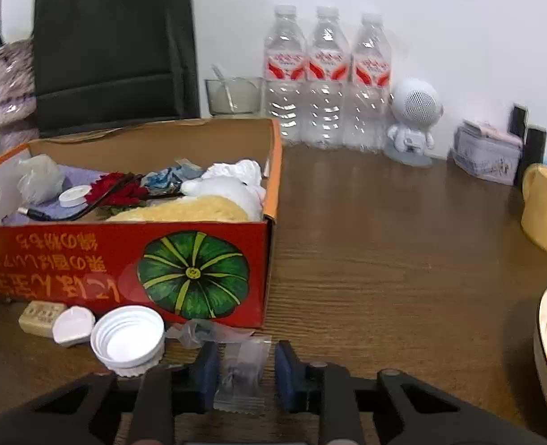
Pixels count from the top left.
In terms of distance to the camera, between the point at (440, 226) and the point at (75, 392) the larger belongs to the point at (440, 226).
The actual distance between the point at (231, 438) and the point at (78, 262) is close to 12.2 centimetres.
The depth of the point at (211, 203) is 18.9 centimetres.
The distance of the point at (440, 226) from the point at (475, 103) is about 33.9 centimetres.
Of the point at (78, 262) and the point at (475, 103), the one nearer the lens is the point at (78, 262).
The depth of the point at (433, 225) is 30.8 centimetres.
